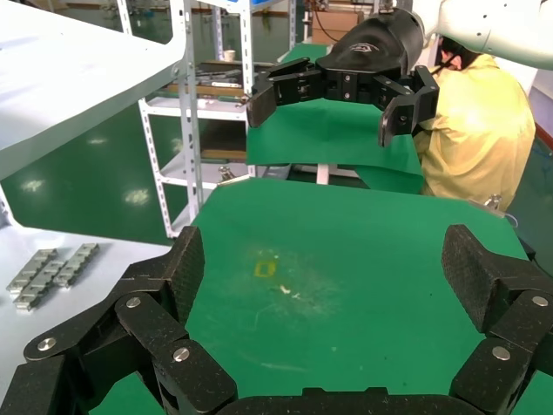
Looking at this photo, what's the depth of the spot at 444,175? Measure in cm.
around 155.0 cm
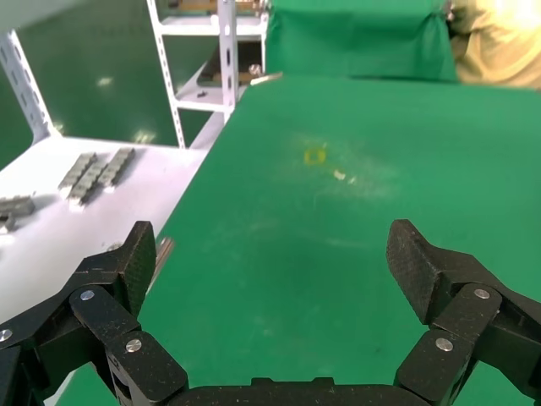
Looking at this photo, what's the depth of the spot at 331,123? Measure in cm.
around 64.4 cm
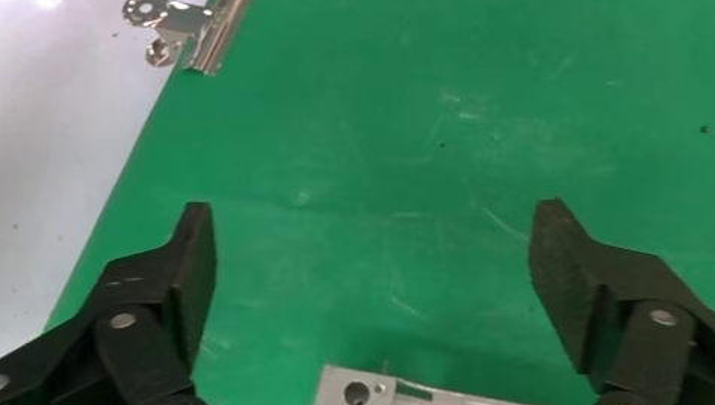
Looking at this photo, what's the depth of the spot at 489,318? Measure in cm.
around 25.7 cm
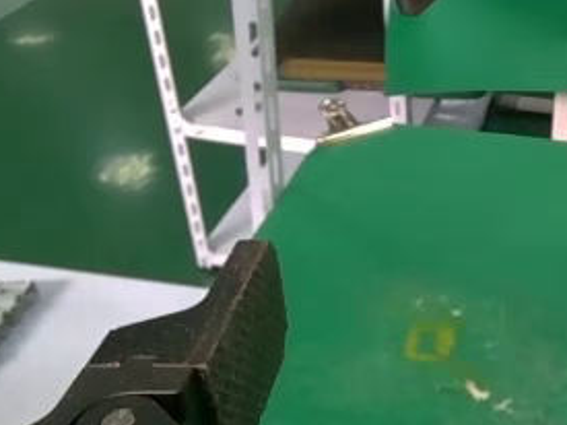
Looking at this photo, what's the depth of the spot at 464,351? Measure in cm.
around 59.8 cm
